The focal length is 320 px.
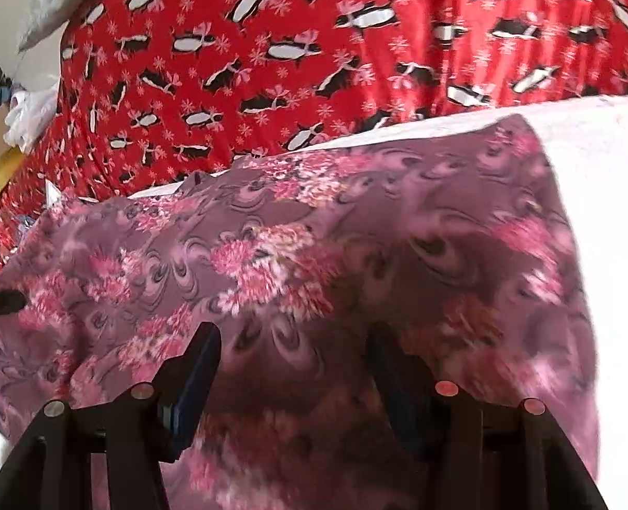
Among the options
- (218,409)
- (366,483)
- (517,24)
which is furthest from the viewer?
(517,24)

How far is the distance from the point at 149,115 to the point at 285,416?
0.388m

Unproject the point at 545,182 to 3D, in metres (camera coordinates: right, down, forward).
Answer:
(0.121, -0.035, 0.131)

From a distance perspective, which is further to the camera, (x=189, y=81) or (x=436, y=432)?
(x=189, y=81)

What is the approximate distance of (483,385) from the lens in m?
0.095

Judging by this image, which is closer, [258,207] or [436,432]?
[436,432]

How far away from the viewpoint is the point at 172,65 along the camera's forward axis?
11.20 inches

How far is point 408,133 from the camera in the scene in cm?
24.1

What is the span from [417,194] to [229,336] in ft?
0.384

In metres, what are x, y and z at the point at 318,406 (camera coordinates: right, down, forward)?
(0.003, 0.059, 0.114)

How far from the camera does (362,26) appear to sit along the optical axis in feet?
0.754

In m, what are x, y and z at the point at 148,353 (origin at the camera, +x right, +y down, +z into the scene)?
(-0.096, 0.059, 0.165)

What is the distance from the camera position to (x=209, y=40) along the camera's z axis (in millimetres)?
258

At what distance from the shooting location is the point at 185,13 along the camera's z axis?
0.232 metres

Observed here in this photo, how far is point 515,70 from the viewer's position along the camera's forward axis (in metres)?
0.224

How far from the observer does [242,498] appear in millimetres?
98

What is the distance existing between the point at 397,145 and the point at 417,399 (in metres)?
0.156

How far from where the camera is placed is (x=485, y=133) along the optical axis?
0.167 metres

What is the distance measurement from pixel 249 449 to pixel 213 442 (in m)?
0.019

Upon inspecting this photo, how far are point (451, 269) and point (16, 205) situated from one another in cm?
100.2

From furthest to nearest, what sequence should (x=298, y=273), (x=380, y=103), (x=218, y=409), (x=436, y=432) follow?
(x=380, y=103)
(x=298, y=273)
(x=218, y=409)
(x=436, y=432)

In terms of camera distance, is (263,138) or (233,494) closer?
(233,494)

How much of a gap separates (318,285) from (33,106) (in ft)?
2.293
